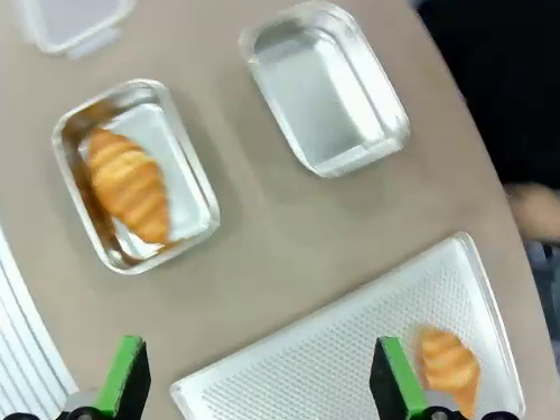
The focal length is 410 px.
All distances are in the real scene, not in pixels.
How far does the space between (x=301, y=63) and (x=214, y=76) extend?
0.347 ft

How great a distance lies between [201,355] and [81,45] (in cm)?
41.1

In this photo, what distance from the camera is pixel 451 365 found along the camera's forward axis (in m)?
0.422

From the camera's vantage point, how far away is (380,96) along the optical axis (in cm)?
44.1

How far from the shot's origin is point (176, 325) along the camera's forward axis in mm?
436

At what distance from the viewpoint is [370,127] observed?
1.535 feet

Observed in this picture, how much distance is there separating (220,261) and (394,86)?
0.992 ft

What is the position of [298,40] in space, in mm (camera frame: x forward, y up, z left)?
(467, 207, -24)

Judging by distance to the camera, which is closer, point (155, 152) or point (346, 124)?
point (155, 152)

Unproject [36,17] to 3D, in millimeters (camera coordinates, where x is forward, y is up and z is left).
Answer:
(436, 268, 325)

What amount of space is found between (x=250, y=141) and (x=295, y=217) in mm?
101

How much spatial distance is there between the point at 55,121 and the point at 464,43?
57.1cm

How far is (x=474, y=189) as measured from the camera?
48.6 cm

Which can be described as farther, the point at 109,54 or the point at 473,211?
the point at 473,211

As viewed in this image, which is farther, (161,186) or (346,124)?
(346,124)

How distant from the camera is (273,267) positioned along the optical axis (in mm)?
452

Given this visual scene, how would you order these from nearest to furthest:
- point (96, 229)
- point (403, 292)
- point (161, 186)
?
point (96, 229) → point (161, 186) → point (403, 292)

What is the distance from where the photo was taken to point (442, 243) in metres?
0.463

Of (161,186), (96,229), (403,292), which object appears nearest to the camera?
(96,229)

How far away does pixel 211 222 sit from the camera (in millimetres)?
393

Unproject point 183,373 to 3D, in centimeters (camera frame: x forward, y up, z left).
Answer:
(43.4, -18.9, 11.1)

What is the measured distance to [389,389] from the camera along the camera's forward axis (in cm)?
10.9

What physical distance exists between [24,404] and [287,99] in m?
0.635
